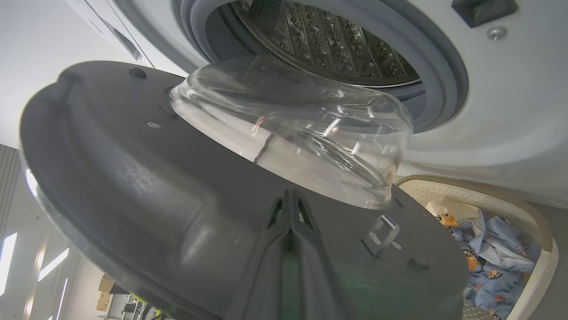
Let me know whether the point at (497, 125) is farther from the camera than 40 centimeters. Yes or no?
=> No.
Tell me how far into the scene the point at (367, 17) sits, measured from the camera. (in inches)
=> ~5.1 inches.
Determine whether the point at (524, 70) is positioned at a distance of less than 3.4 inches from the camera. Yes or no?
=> No.
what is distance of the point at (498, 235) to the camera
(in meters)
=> ~0.358 meters.
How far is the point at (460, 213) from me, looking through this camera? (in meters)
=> ~0.407 meters.
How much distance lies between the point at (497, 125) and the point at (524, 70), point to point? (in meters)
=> ~0.100 meters.
